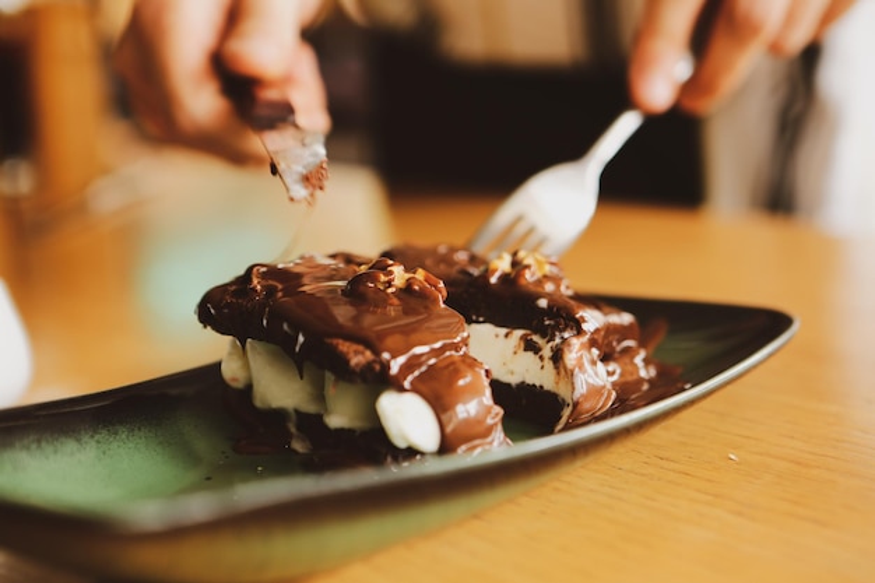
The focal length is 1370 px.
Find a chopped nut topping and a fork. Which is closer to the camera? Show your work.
Chopped nut topping: pixel (396, 280), depth ≈ 39.6 cm
Fork: pixel (554, 200), depth ≈ 53.9 cm
Depths: 39.6 < 53.9
Closer to the camera: chopped nut topping
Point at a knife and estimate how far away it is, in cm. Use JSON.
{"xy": [283, 139], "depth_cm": 45.5}
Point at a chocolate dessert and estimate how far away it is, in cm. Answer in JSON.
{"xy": [355, 354], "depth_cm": 36.7}
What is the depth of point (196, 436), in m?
0.411
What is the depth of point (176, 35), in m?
0.552
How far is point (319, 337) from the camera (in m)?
0.374
